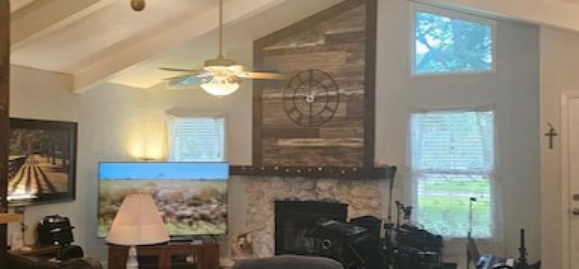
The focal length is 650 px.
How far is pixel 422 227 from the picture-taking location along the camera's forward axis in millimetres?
7155

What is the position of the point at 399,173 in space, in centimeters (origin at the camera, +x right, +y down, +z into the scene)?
(120, 42, 728)

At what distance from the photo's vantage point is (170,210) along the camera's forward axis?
7.43 metres

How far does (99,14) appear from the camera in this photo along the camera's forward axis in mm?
5842

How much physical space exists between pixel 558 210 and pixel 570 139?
710 mm

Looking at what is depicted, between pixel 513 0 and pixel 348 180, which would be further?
pixel 348 180

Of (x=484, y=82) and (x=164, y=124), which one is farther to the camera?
(x=164, y=124)

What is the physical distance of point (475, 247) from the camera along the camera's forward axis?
6.79 m

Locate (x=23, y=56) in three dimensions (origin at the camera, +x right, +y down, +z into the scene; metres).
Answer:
(-2.62, -0.77, 6.18)

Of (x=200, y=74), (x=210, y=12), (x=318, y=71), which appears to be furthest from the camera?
(x=318, y=71)

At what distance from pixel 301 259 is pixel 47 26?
296 centimetres

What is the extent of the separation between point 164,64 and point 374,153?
2645mm

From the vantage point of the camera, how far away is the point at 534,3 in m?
5.82

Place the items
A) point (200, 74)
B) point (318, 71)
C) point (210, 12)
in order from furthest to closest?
point (318, 71), point (210, 12), point (200, 74)

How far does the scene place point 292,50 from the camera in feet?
25.5

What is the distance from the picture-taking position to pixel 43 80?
6.64 meters

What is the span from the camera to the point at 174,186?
7485 millimetres

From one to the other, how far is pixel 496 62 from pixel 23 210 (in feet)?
16.7

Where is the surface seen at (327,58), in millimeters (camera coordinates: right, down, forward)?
(429, -884, 7586)

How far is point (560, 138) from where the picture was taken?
6.72 m

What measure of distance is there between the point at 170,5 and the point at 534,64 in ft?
12.1

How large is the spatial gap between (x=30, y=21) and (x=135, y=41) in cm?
174

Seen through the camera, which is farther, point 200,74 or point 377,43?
point 377,43
